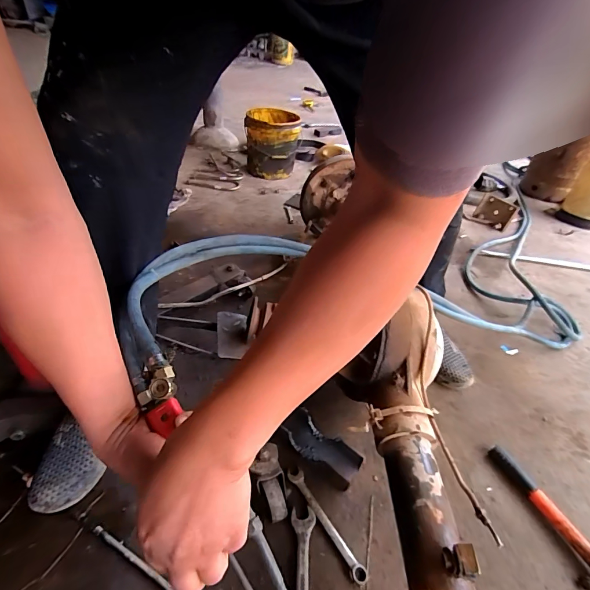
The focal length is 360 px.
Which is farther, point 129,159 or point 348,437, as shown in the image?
point 348,437

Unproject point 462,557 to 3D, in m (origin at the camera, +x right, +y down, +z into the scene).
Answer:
(0.191, 0.299, 0.405)

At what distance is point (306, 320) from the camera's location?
26.8 centimetres

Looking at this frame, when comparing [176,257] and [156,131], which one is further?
[176,257]

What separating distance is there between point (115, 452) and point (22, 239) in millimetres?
222

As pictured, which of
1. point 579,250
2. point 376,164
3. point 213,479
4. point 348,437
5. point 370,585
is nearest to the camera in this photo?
point 376,164

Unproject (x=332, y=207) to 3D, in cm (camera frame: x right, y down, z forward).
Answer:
(12.6, -29.3, 119.8)

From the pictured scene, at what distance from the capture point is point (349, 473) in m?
0.68

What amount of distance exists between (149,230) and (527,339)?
976 millimetres

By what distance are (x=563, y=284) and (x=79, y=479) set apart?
149.0 cm

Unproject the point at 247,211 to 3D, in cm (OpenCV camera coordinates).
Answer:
(-18.9, -33.1, 140.8)

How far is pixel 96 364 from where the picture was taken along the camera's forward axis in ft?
1.21

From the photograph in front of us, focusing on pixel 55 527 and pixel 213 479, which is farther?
pixel 55 527

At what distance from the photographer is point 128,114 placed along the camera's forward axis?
40.8 centimetres

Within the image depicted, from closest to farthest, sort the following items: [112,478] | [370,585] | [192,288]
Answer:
[370,585] < [112,478] < [192,288]

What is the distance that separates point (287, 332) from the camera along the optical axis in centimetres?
27.2

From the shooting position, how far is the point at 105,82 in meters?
0.38

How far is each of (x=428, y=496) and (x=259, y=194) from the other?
1312 millimetres

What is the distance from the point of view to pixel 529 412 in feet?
2.72

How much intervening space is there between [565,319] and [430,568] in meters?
0.88

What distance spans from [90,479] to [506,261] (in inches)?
53.21

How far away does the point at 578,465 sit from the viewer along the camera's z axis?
28.48 inches

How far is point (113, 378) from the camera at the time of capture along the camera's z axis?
0.38 m
